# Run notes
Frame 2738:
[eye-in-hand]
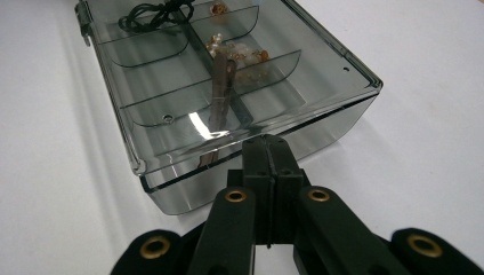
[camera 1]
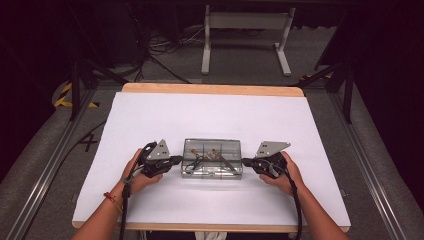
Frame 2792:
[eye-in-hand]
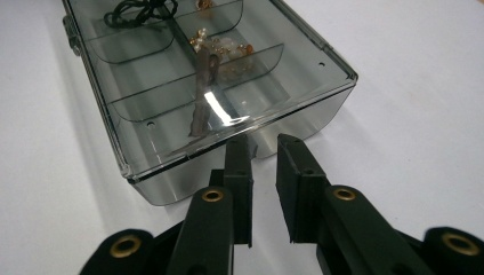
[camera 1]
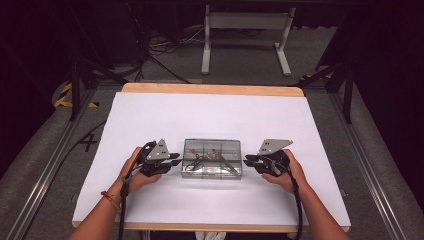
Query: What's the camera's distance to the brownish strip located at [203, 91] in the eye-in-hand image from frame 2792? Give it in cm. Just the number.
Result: 16.9
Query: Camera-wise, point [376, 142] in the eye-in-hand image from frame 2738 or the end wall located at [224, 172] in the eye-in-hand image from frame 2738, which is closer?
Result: end wall located at [224, 172] in the eye-in-hand image from frame 2738
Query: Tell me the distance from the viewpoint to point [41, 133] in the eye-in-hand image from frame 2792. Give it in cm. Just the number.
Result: 15.6
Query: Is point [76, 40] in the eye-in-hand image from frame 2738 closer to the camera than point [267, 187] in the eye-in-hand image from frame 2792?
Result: Nope
